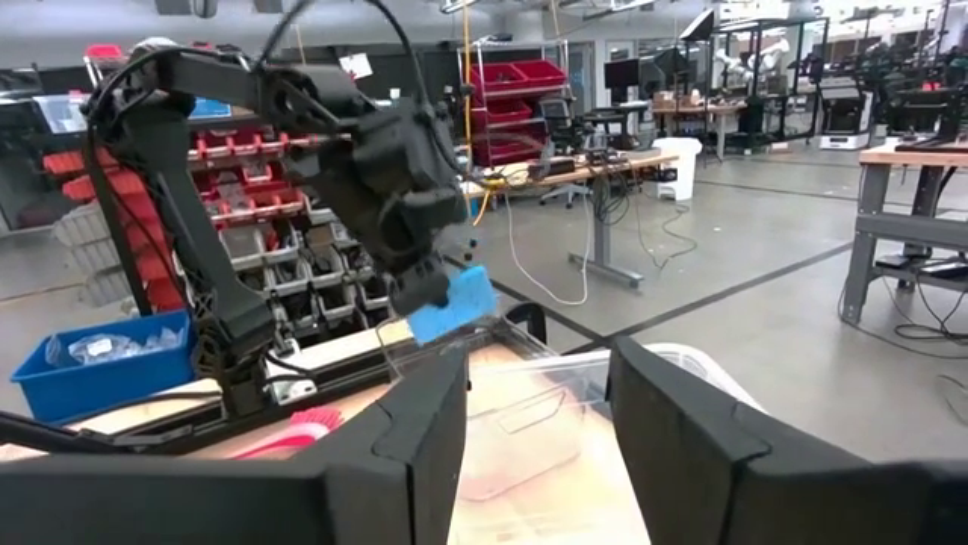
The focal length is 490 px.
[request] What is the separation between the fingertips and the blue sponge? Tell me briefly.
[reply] 44 cm away.
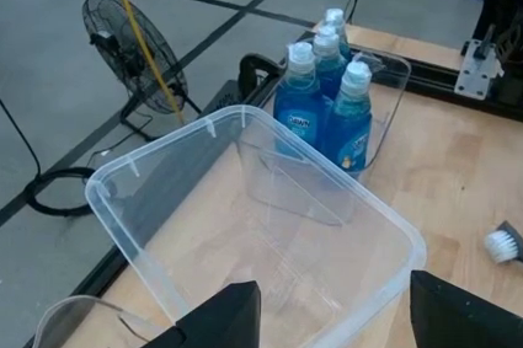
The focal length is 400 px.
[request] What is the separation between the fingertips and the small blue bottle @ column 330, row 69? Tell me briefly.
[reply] 44 cm away.
